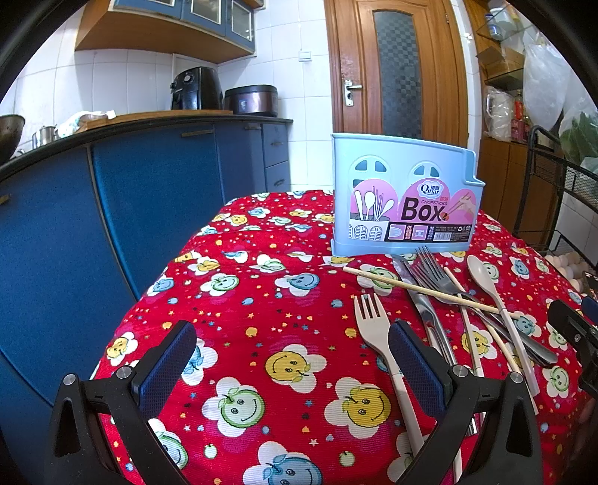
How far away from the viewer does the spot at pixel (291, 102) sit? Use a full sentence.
Looking through the camera, the spot at pixel (291, 102) is about 122.9 centimeters away.
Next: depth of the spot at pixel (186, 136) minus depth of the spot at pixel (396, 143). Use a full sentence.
Along the optical axis, the spot at pixel (186, 136) lies beyond the spot at pixel (396, 143) by 36.8 centimeters.
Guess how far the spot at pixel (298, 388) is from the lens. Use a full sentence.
The estimated depth of the spot at pixel (298, 388) from the camera is 12.3 centimeters.
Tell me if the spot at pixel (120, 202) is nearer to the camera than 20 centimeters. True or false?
false
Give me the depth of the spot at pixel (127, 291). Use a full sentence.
From where the picture was taken, the spot at pixel (127, 291) is about 45.6 centimeters away.
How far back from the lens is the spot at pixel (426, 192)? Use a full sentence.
Relative to the camera, the spot at pixel (426, 192) sits at a depth of 20.3 centimeters.
